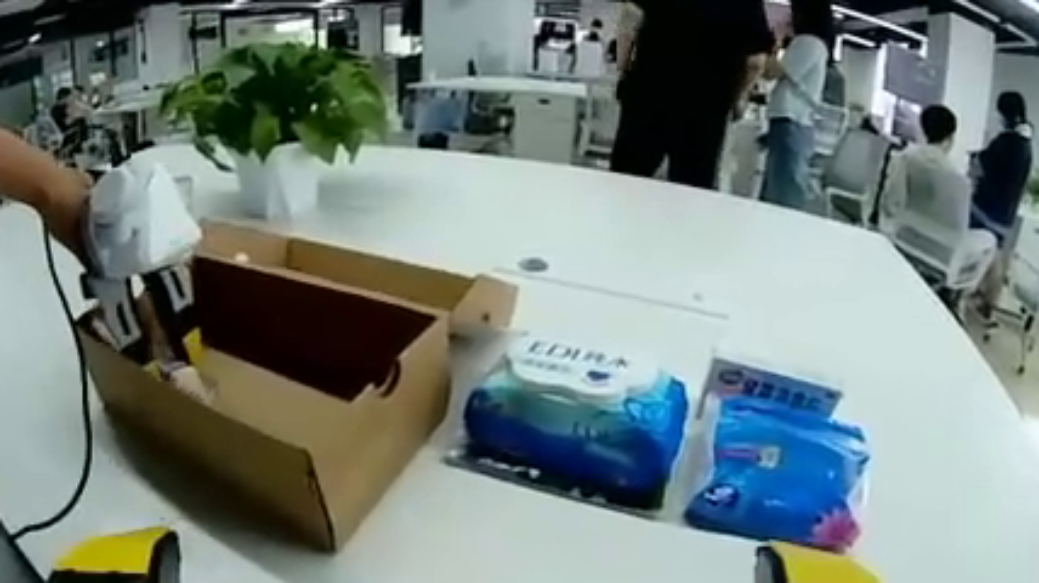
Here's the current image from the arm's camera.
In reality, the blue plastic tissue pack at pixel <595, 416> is 9.3cm wide.
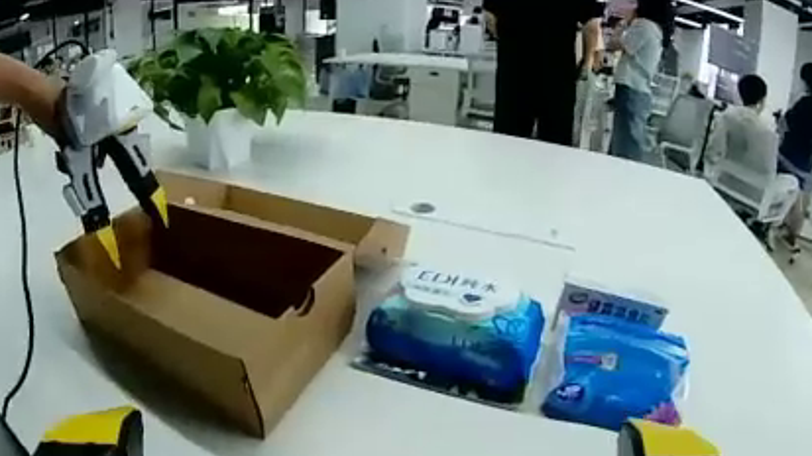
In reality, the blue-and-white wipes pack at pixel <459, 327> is 13.9cm wide.
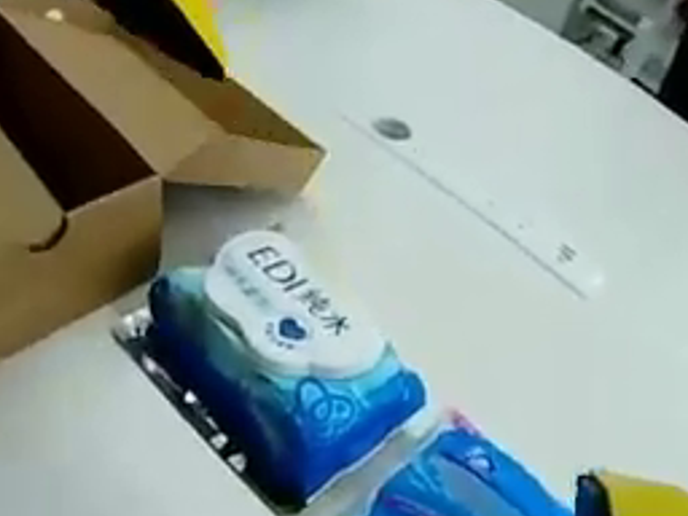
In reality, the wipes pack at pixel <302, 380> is 13.1cm wide.
